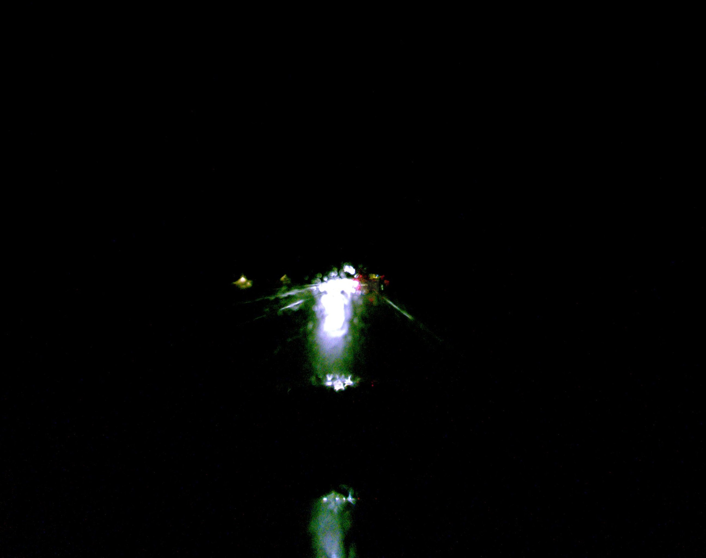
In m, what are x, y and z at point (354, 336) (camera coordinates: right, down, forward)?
(-0.08, 1.54, 6.95)

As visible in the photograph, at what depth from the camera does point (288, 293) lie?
90.4 ft

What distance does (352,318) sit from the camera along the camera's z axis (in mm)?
9792

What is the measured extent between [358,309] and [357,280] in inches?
555

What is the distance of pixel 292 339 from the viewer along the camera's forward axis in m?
6.84

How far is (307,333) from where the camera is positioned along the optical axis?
7.18 m

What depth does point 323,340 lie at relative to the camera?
6818mm

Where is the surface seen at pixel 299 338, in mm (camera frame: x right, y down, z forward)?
(-1461, 1513, 6621)

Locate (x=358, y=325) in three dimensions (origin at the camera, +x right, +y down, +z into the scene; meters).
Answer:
(0.01, 1.51, 8.38)

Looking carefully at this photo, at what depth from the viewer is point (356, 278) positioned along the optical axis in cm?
2659

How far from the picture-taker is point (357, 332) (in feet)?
24.0

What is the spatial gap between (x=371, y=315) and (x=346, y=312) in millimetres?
1469

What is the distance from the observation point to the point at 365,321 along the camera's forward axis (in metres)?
8.74

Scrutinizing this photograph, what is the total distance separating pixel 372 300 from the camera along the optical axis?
2659 cm
